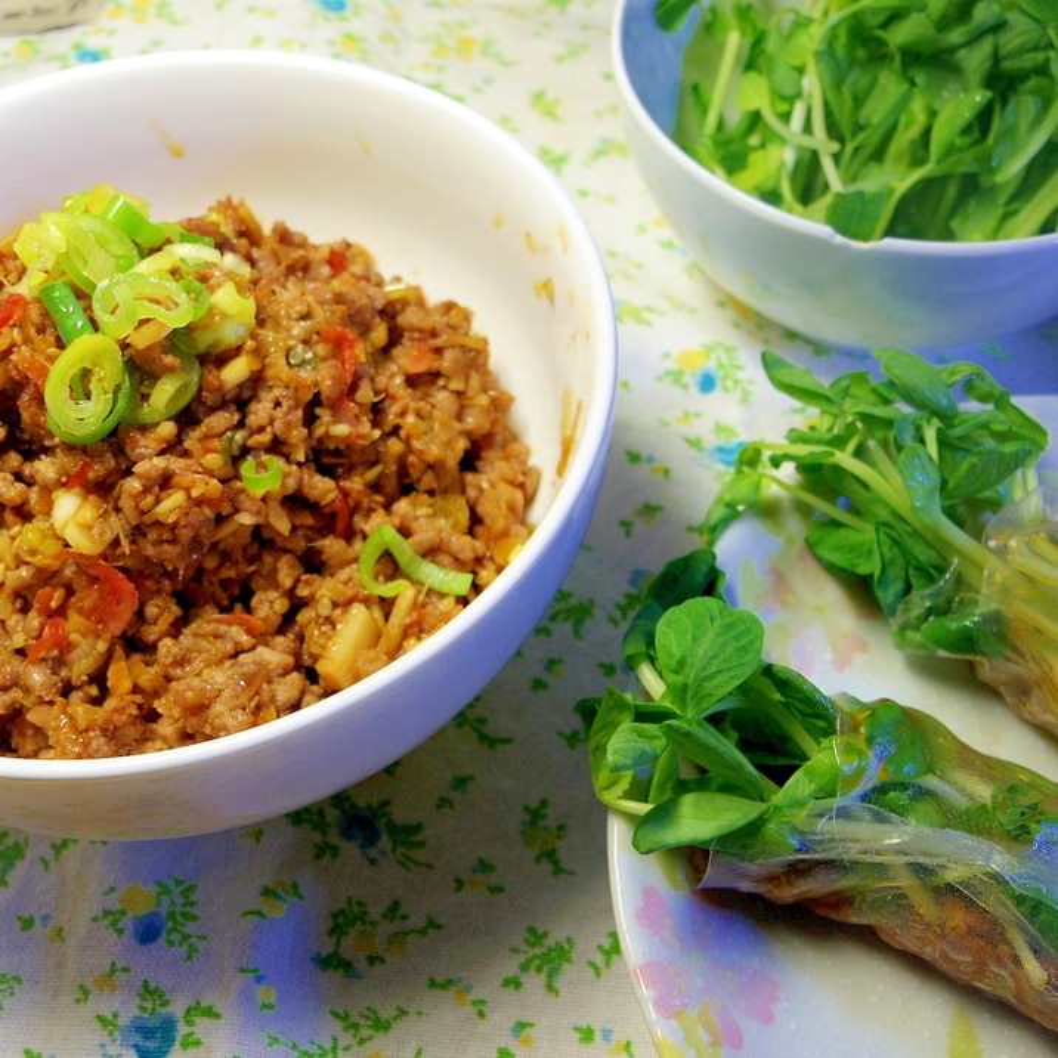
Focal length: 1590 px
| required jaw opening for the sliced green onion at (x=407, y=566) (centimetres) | 1.1 |
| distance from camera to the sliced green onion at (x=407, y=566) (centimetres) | 33.7 |
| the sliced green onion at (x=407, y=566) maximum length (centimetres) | 2.4 |
